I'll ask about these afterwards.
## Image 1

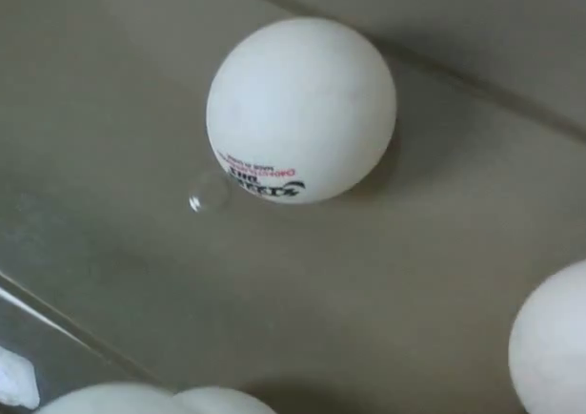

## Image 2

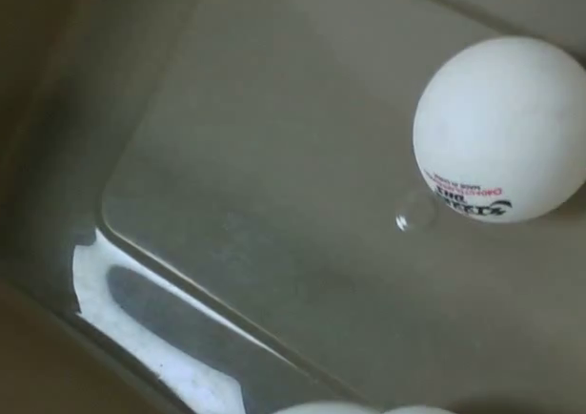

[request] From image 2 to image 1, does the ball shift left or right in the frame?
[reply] left
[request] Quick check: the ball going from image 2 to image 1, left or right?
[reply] left
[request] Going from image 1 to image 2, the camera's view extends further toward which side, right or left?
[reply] left
